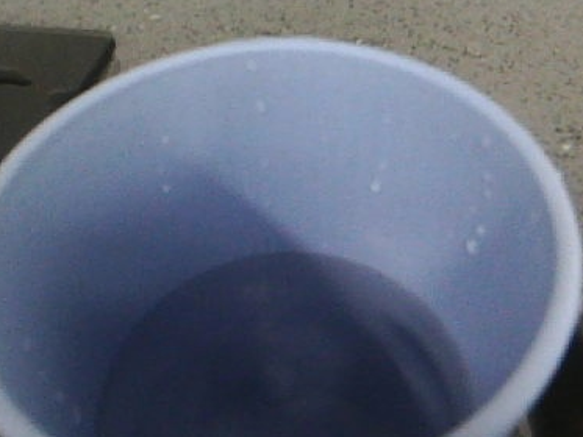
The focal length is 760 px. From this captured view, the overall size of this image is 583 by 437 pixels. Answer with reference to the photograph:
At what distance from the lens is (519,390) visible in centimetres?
7.9

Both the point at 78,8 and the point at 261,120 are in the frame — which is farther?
the point at 78,8

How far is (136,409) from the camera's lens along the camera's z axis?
0.132 meters

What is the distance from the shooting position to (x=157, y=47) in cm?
32.9

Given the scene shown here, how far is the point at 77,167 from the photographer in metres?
0.112

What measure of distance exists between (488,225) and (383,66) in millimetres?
28

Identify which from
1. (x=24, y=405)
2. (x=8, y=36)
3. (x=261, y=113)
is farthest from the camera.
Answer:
(x=8, y=36)

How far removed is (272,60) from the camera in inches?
4.61

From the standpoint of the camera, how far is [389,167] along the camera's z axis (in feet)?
0.402

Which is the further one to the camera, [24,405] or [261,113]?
[261,113]

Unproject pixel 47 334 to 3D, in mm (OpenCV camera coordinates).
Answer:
(-35, 16, 110)

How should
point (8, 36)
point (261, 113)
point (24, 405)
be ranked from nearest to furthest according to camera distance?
point (24, 405) → point (261, 113) → point (8, 36)

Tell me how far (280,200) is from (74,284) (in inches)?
1.49

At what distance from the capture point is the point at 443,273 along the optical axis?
124mm

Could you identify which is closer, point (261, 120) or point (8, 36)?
point (261, 120)

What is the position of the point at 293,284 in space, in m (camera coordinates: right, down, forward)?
(0.000, 0.012, 0.142)

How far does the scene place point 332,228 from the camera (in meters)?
0.136

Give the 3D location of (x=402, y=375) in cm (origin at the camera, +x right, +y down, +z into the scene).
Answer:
(1.9, 2.7, 13.5)

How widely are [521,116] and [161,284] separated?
0.192m

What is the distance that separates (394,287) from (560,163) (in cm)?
15.6

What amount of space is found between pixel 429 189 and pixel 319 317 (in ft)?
0.117

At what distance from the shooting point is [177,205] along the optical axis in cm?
12.8

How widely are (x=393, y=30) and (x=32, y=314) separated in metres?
0.254
